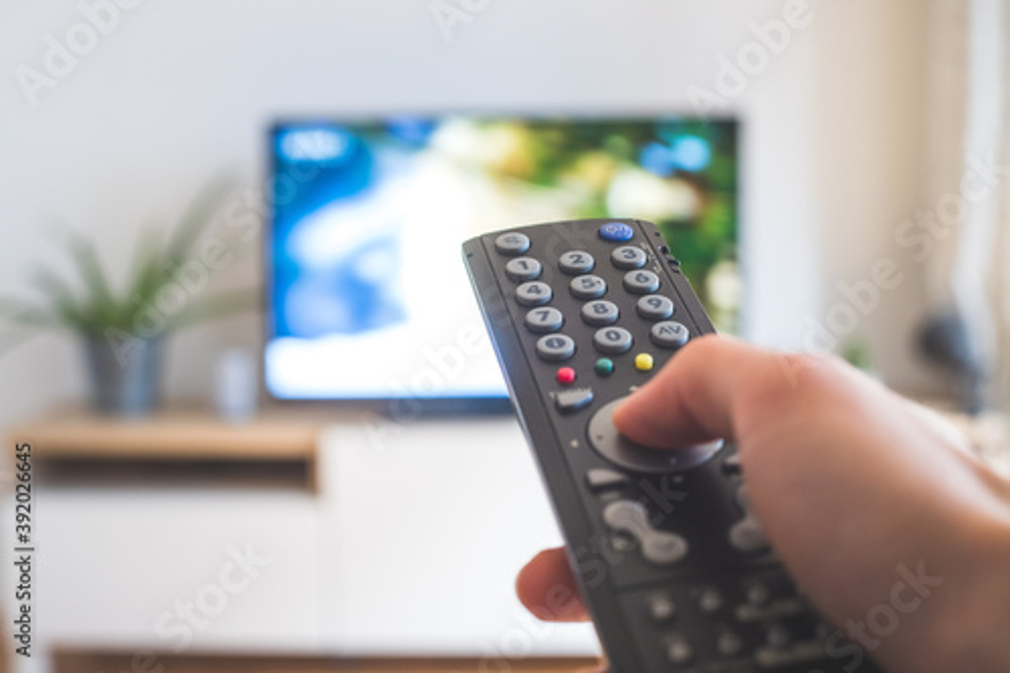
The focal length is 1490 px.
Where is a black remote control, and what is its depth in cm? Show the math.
Position in the image: (629, 492)
Edges: (528, 229), (738, 669)
Size in the image = √((738 − 528)² + (669 − 229)²) = 488 px
Physical size ≈ 11.5 cm
Distance = focal length × physical size / size in the image = 1490 × 11.5 / 488 = 35.1 cm
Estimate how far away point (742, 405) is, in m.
0.338
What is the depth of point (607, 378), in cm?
36.6
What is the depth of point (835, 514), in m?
0.333
